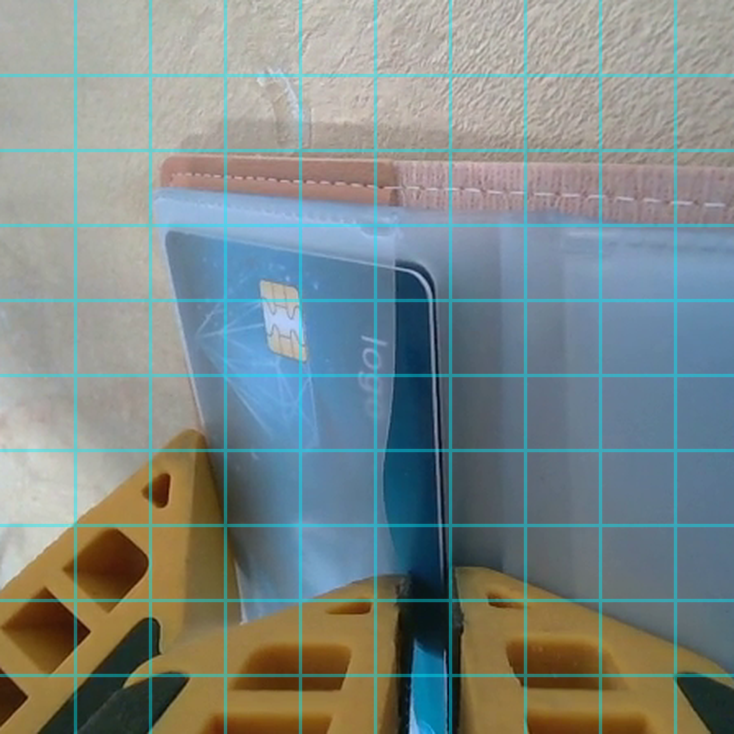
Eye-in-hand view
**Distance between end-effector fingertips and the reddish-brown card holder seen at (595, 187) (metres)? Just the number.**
0.061

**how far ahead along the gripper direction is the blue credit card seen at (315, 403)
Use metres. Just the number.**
0.014

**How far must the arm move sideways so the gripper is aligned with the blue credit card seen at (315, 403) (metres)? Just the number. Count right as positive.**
-0.017

